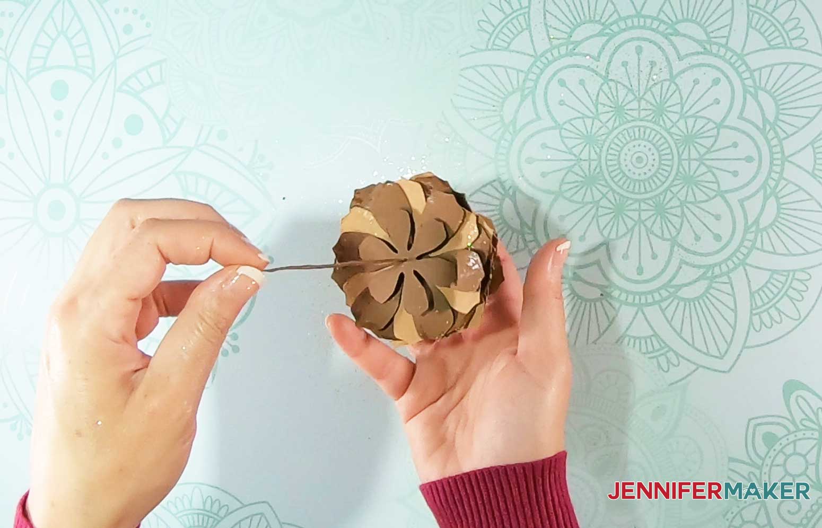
I want to know how far the paper pinecone at (416, 260) is from the camera.
16.8 inches
Find the distance between the spot at (422, 157) and the camera.
19.4 inches
How far back from the lens is the spot at (694, 33)?
19.0 inches
How far does the camera sit from the brown paper petal at (388, 212)?
16.8 inches
Can you estimate how far the paper pinecone at (416, 260) is from the brown paper petal at (388, 212)?
0.9 inches
What's the camera's distance to the spot at (634, 32)?
19.0 inches
Estimate, in the real 3D scene, the distance from the spot at (694, 33) to the spot at (634, 32).
1.1 inches
Say the depth of the spot at (343, 425).
19.5 inches
